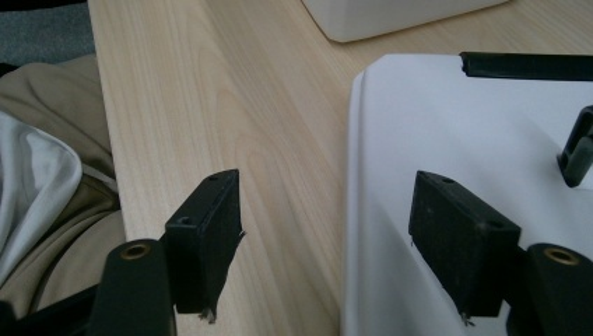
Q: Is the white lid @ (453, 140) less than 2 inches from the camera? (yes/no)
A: No.
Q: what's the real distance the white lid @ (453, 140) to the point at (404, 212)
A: 1.7 inches.
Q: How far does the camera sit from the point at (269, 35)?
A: 8.5 inches.
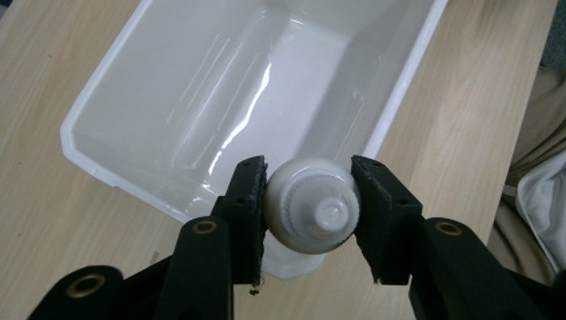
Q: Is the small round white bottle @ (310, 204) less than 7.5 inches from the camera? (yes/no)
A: Yes.
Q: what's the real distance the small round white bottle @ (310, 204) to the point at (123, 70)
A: 7.3 inches.
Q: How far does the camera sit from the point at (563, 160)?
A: 13.5 inches.
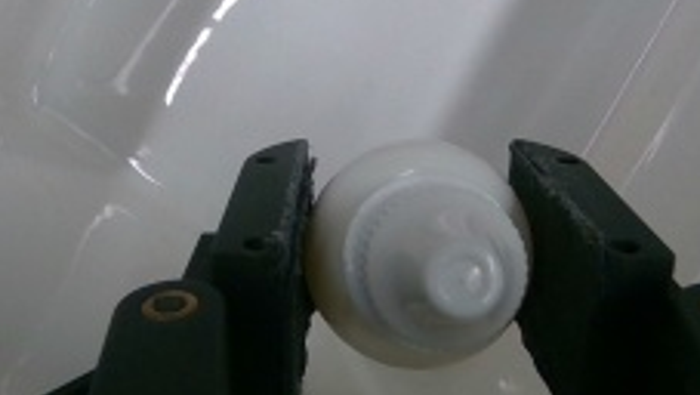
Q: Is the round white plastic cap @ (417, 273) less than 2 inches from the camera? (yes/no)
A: No.
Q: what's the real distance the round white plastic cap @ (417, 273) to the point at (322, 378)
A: 4.9 inches.
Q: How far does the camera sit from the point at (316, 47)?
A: 7.6 inches.
